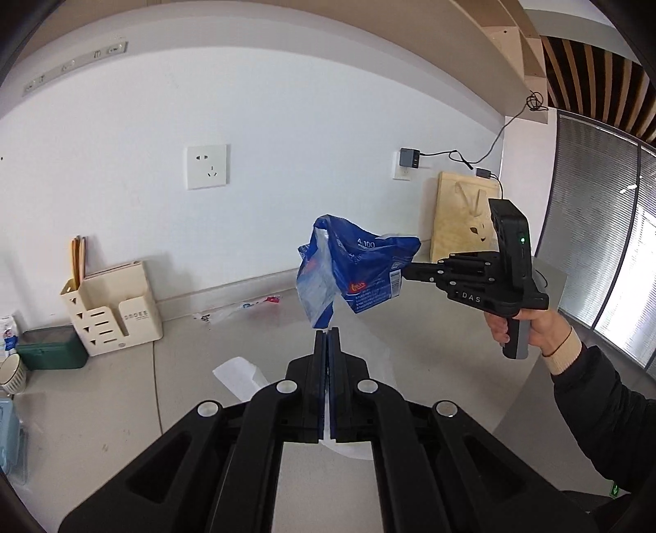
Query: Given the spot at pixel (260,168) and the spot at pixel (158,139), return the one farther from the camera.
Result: My answer is the spot at pixel (260,168).
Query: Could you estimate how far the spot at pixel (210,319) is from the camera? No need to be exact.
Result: Roughly 54 cm.
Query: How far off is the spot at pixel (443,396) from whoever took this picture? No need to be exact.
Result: The depth is 37 cm.
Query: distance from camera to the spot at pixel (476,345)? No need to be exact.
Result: The depth is 49 cm.
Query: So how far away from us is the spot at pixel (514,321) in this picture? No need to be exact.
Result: Approximately 25 cm.
